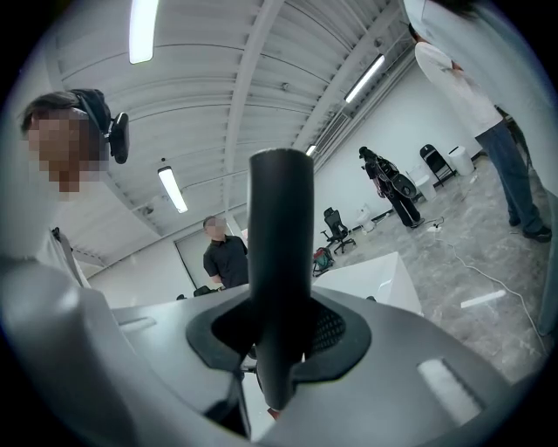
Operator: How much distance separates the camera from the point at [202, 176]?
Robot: 216.2 centimeters
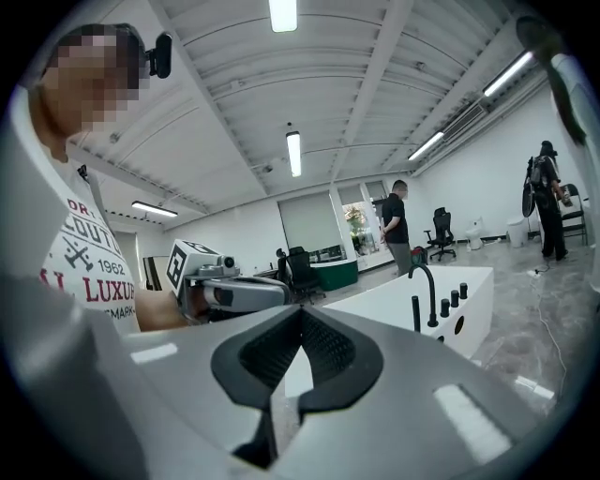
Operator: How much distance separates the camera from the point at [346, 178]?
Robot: 365.7 centimeters
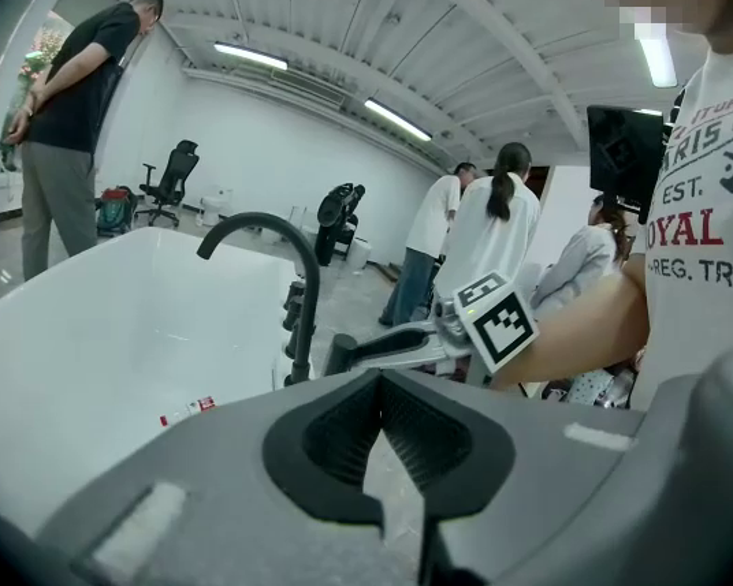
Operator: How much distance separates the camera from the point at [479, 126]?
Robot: 214.6 centimeters
